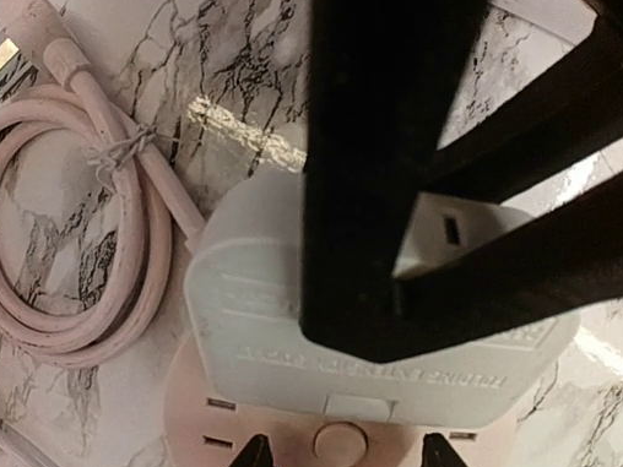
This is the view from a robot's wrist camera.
- Pixel <238, 324>: less than 4.4 centimetres from camera? (Y/N)
- N
- Taking depth into account, what's the distance between pixel <547, 224> and pixel <477, 343>? Use centimetres. Don't use digits.
- three centimetres
- Work out how far pixel <536, 48> is from the camera's viewpoint. Use centimetres. Don't use digits.
- twelve centimetres
- How far away from the viewer does pixel <547, 224> sit? Use centimetres. Don't use digits.
- four centimetres
